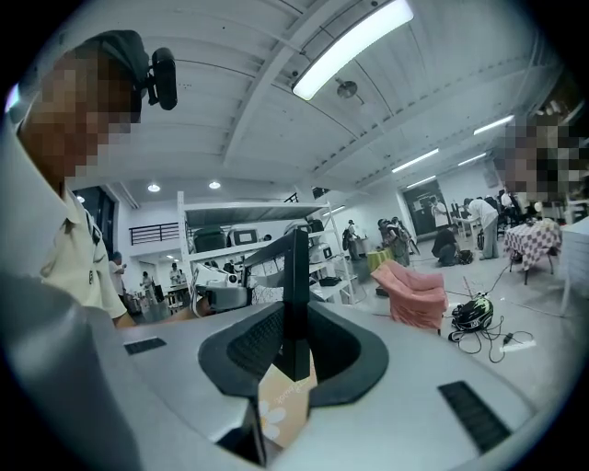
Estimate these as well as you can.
Which is further off, the point at [368, 161] or the point at [352, 277]? Tell me briefly.

I'd go with the point at [368, 161].

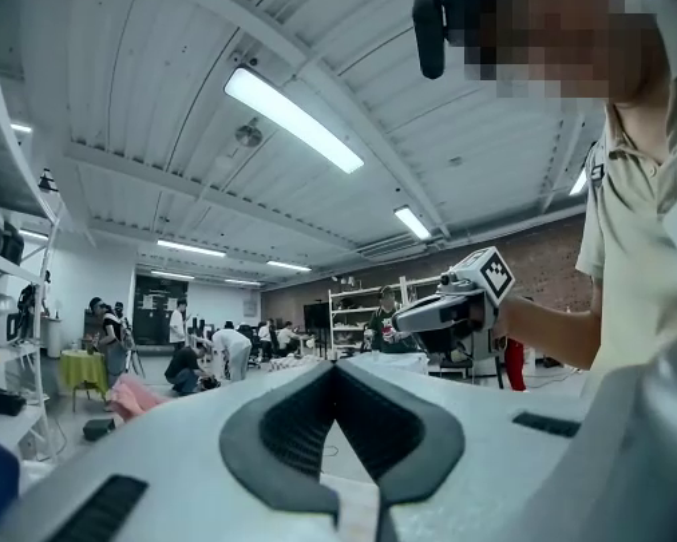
Which is further off, the point at [230, 204] or the point at [476, 257]? Tell me briefly.

I'd go with the point at [230, 204].

